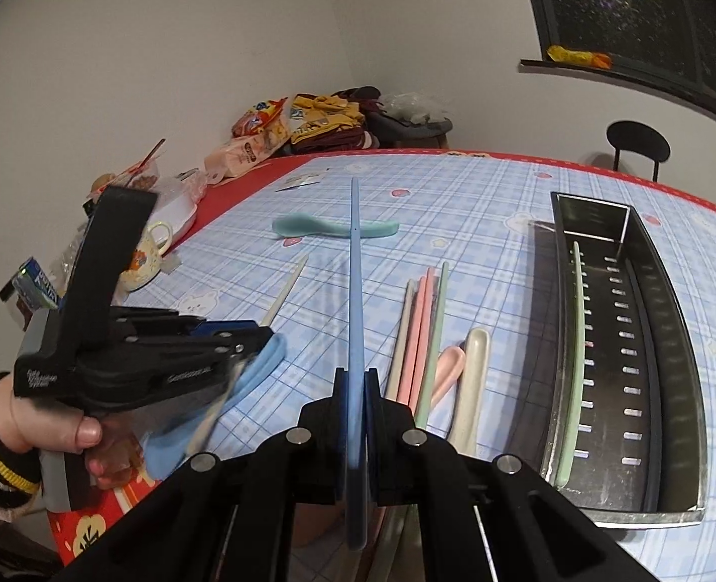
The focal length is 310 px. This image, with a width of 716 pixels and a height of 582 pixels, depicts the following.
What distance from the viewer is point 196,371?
0.142 meters

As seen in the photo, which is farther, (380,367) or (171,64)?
(171,64)

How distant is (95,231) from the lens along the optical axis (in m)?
0.094

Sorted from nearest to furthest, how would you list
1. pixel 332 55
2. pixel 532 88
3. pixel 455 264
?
pixel 455 264 → pixel 532 88 → pixel 332 55

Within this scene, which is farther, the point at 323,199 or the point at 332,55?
the point at 332,55

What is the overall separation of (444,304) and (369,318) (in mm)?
59

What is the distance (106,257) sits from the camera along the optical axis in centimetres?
10.1

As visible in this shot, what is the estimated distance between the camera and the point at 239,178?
72.3cm

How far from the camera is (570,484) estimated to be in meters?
0.105

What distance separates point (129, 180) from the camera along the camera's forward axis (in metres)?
0.411

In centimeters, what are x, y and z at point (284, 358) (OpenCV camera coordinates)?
(-5.4, 4.9, 22.0)

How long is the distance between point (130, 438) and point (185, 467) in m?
0.198

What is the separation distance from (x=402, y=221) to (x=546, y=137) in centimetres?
103.7

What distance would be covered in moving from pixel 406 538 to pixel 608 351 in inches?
6.71

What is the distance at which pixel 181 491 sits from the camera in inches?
2.05

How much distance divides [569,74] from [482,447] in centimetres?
125.3

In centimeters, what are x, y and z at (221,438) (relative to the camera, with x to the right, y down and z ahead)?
(-9.1, 9.7, 17.4)

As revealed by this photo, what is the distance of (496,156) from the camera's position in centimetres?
46.7

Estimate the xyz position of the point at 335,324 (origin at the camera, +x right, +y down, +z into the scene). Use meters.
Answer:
(-0.017, 0.025, 0.237)

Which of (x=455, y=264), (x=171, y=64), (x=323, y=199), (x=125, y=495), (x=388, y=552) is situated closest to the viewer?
(x=388, y=552)

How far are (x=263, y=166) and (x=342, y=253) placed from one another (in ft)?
1.898

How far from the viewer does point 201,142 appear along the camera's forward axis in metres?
0.743

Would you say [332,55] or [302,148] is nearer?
[302,148]
